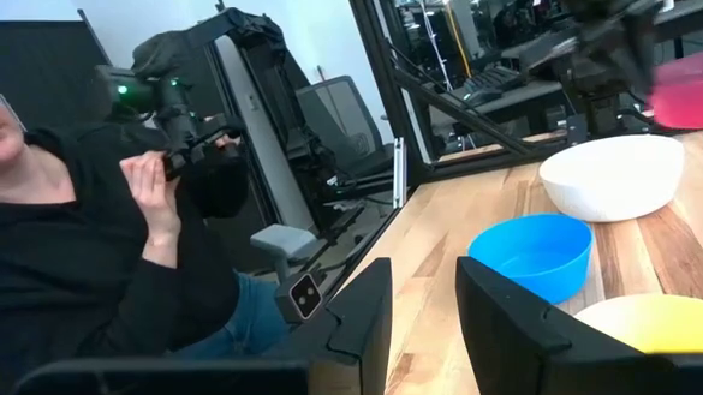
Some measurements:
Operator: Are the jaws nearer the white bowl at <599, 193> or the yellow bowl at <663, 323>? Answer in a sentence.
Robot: Closer one's the yellow bowl.
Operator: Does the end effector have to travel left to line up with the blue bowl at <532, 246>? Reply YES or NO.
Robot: NO
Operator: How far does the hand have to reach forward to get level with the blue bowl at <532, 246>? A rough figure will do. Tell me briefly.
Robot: Something like 293 mm.
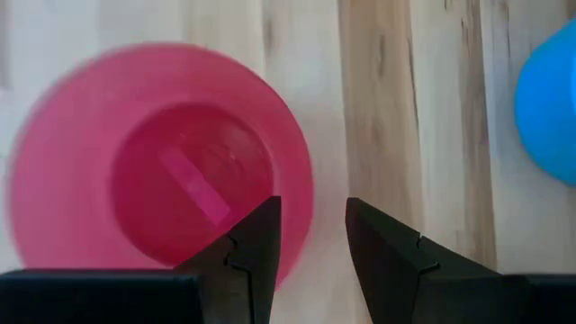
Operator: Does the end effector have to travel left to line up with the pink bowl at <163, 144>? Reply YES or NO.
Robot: YES
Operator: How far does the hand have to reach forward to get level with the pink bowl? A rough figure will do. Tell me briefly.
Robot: Something like 54 mm.
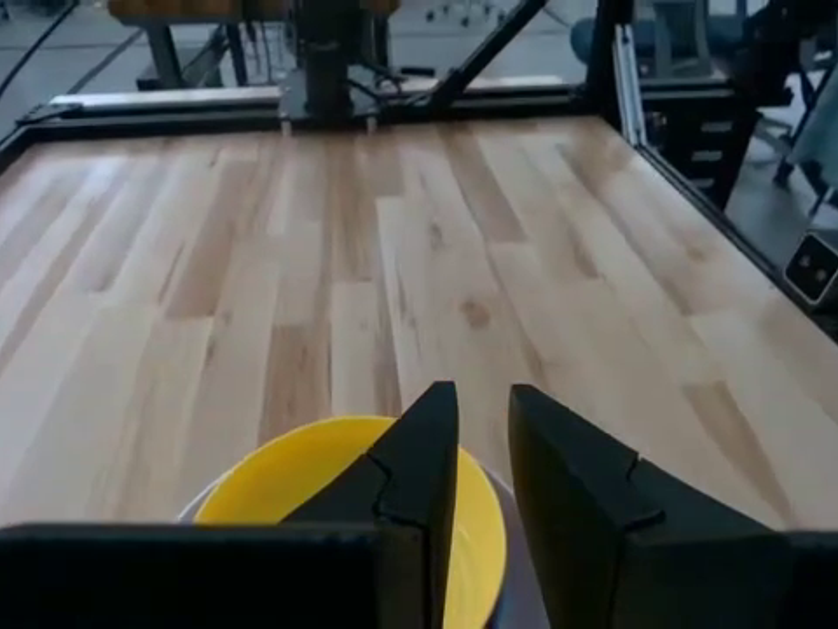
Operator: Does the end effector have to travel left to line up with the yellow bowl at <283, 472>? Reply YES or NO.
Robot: YES
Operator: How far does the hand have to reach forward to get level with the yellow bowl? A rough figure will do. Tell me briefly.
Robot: Something like 112 mm.
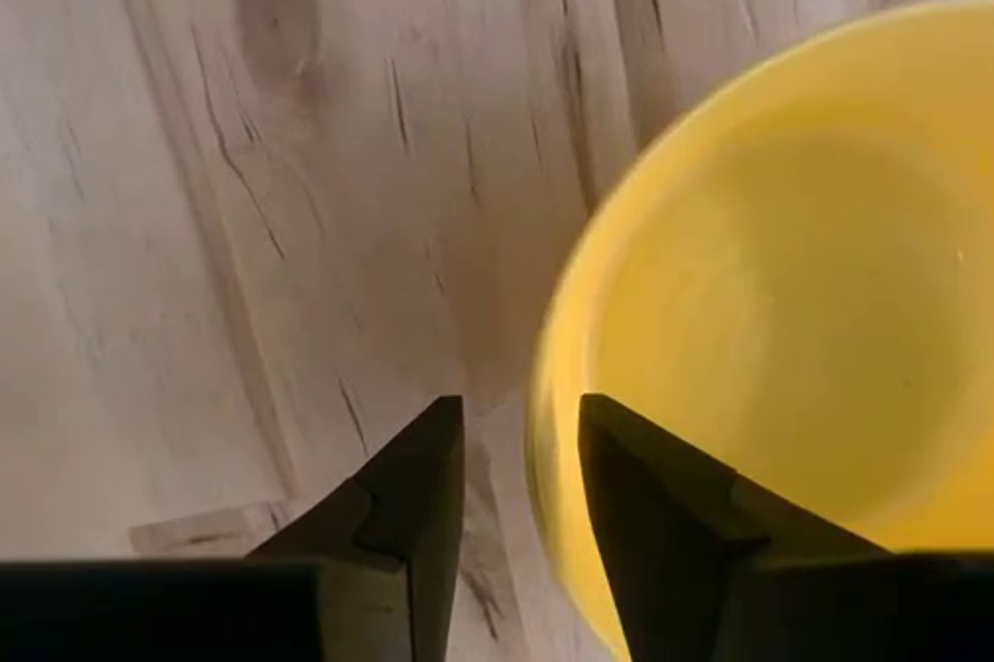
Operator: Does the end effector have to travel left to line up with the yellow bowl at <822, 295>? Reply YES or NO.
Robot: NO
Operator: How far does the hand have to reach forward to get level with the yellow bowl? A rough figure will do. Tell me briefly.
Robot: Something like 34 mm.
